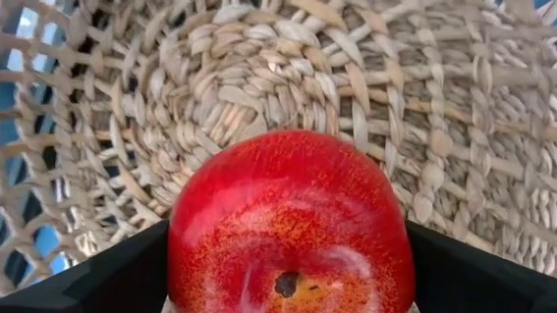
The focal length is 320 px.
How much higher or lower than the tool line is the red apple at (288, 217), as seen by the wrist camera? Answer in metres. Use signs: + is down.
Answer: -0.02
